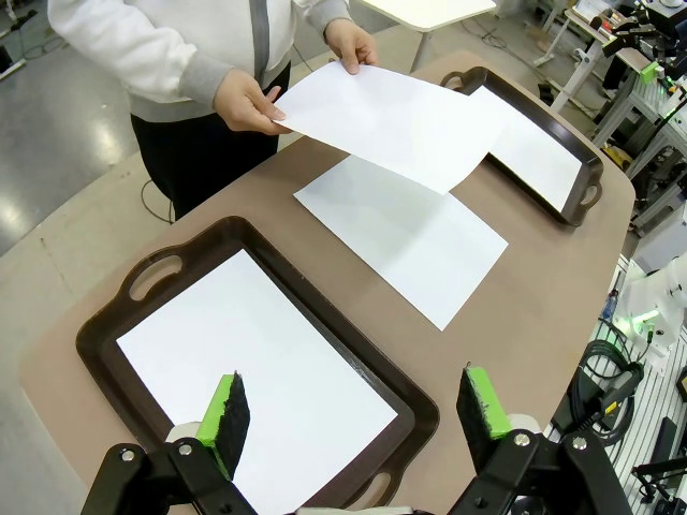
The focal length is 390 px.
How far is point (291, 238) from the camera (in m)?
0.545
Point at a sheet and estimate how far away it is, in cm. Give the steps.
Position in the image: (430, 247)
Opposite edges: (338, 164), (476, 288)
Apparent size = √((476 − 338)² + (288 − 164)²) = 186 px
Physical size ≈ 29.2 cm
Depth = focal length × physical size / apparent size = 390 × 29.2 / 186 = 61.2 cm
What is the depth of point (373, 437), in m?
0.438
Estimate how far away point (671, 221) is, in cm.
140.8
